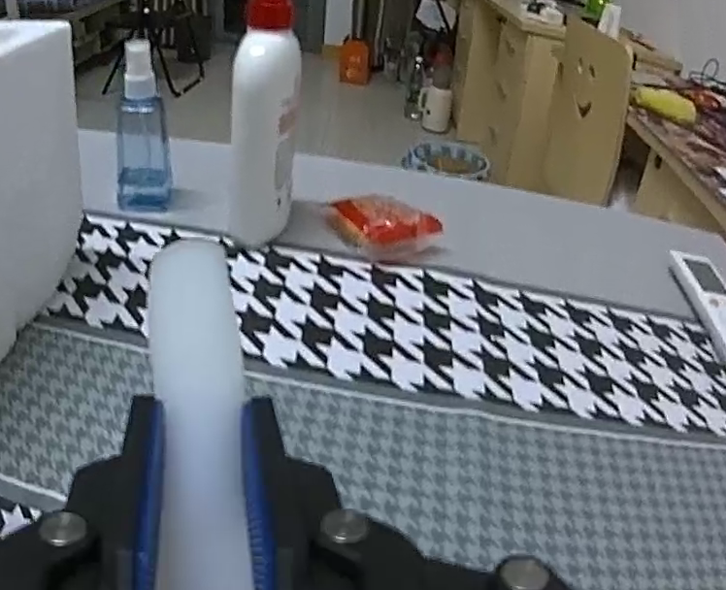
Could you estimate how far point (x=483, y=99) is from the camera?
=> I'd say 257.3 cm.
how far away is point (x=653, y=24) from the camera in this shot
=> The depth is 182.2 cm.
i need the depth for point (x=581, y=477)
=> I'd say 28.7 cm.
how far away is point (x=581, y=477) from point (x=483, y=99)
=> Best guess: 252.0 cm.
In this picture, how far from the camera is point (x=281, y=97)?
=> I'd say 35.5 cm.
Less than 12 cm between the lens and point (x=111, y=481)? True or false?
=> true
